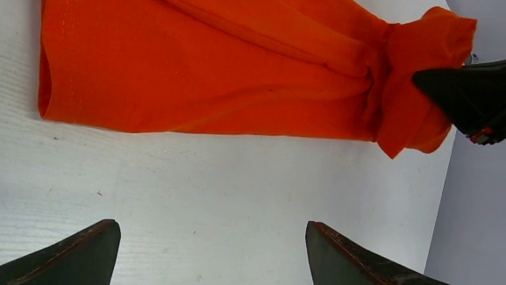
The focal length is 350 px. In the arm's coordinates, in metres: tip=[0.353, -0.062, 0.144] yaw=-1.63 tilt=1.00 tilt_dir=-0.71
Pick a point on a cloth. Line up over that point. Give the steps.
Cloth: at (269, 55)
Where the gripper would land: (94, 194)
Error right in the image: about 0.161 m
Error up in the image: about 0.114 m
Image right, in the arm's axes = (cos(yaw), sin(yaw)) = (cos(-1.63), sin(-1.63)) = (-0.059, -0.998)
Image up, in the arm's axes = (-sin(yaw), cos(yaw)) = (0.998, -0.059)
Move = error right * image right + error up * image up = 0.161 * (-0.059, -0.998) + 0.114 * (0.998, -0.059) = (0.104, -0.167) m
Goal = tip + move = (0.353, -0.062) + (0.104, -0.167) = (0.457, -0.229) m
Length of the move = sqrt(0.104^2 + (-0.167)^2) = 0.197 m
Already lined up (within 0.02 m)? 0.197 >= 0.02, so no
